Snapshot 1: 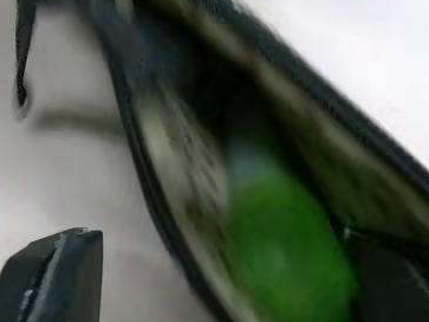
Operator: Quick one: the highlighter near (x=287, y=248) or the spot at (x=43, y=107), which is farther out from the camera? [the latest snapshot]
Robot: The spot at (x=43, y=107)
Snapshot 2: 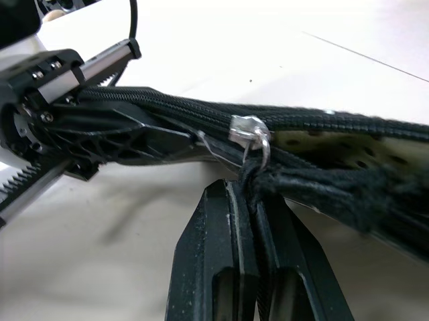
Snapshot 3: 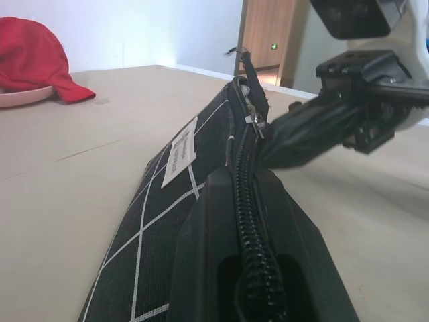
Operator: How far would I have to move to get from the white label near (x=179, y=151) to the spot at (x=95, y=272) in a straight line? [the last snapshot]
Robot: 90 mm
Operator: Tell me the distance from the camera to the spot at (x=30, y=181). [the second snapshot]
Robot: 122 mm
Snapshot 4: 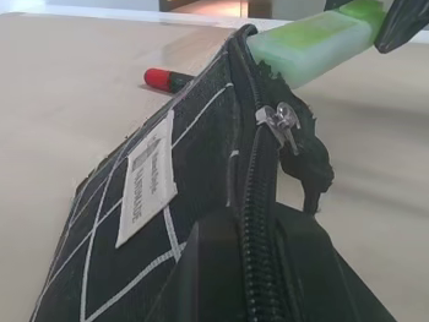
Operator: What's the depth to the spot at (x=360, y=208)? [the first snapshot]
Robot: 99 mm
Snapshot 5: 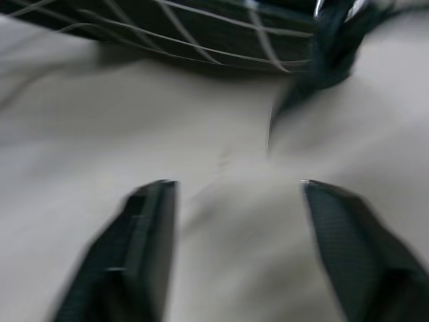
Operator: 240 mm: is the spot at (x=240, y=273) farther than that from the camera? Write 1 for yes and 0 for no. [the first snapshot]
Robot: 0
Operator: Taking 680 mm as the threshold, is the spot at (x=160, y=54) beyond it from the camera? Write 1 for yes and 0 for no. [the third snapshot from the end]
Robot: 1
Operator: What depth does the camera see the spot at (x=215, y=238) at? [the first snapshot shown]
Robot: 106 mm
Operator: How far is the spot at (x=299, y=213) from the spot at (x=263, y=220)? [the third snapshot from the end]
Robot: 11 mm
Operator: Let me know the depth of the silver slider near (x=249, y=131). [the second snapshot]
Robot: 74 mm
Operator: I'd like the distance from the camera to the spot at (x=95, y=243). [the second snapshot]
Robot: 175 mm
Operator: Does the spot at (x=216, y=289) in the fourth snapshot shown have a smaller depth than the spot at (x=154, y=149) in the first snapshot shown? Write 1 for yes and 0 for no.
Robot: 1
